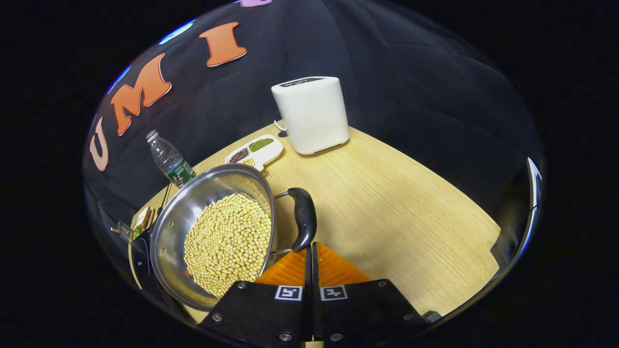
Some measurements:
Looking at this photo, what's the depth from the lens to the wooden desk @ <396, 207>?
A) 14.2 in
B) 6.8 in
B)
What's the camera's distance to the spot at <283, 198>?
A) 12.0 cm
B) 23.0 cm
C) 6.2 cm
B)
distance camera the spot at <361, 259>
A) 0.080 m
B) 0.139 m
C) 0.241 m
B)
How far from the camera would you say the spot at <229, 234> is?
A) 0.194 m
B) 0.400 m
A)
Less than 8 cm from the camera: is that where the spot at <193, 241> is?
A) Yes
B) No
B)
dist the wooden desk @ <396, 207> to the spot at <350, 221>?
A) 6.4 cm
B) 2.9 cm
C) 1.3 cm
A)
